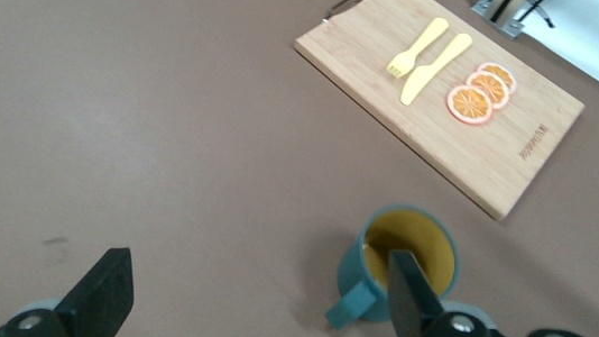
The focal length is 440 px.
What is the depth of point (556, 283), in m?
0.452
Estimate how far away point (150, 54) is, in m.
0.553
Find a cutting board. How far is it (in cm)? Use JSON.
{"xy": [491, 158], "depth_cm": 51.4}
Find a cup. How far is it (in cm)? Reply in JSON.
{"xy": [399, 226], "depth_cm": 39.1}
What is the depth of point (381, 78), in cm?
56.4
